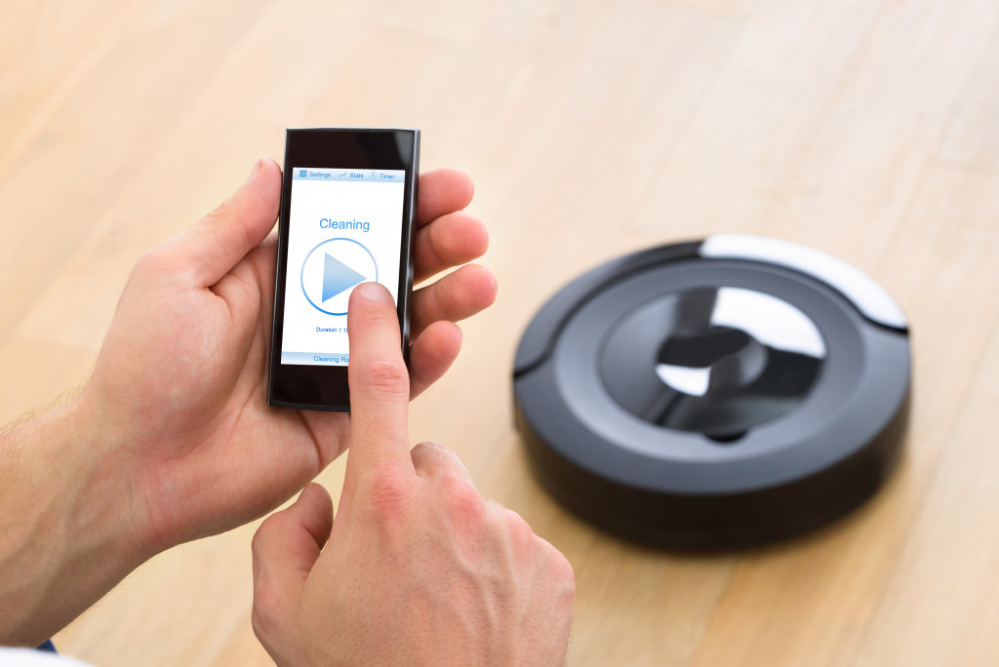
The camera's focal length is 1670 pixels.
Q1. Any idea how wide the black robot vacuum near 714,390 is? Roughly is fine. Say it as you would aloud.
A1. Thirty-four centimetres

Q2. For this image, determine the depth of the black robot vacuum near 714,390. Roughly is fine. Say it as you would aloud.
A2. One hundred forty-four centimetres

